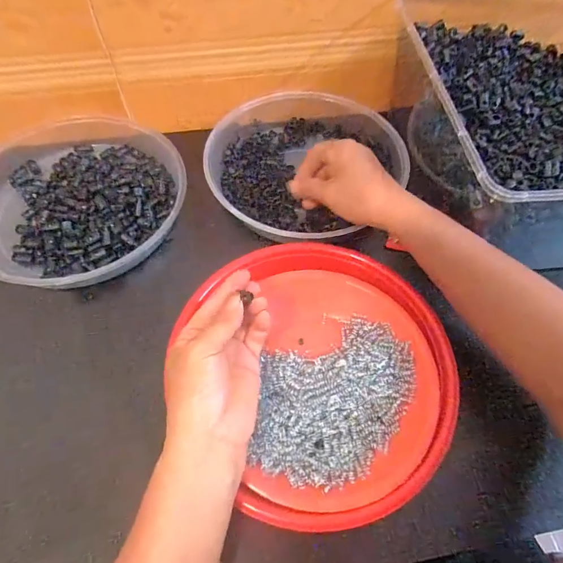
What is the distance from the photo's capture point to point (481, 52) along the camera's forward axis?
0.432 metres

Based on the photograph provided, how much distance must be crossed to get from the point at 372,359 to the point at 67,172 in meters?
0.407

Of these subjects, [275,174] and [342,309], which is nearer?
[342,309]

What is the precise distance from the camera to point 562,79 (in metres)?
0.461

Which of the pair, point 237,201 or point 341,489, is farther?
point 237,201

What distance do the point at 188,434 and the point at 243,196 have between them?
285mm

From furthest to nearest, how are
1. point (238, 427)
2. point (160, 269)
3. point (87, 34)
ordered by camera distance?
point (87, 34) > point (160, 269) > point (238, 427)

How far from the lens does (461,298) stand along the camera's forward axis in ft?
1.100

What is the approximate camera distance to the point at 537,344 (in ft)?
0.997

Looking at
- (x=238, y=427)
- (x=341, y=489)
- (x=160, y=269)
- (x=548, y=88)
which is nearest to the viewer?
(x=238, y=427)

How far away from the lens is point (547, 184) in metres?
0.337

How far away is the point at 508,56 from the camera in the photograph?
0.450 metres

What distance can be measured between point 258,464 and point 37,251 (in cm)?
31.1

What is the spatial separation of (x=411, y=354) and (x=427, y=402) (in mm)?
42

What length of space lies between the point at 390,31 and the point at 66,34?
1.925ft

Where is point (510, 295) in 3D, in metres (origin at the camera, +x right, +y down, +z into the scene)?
(0.186, 0.012, 0.317)

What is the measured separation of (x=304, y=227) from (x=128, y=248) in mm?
187

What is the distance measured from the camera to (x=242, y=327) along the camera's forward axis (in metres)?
0.307

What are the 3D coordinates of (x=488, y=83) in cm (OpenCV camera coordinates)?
(22.6, -21.6, 42.5)

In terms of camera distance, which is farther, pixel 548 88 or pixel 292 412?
pixel 548 88

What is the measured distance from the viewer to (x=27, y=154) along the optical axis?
0.485 m

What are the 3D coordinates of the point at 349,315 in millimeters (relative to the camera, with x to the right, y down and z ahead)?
(65, 32, 373)

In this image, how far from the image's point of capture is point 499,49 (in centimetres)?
44.7
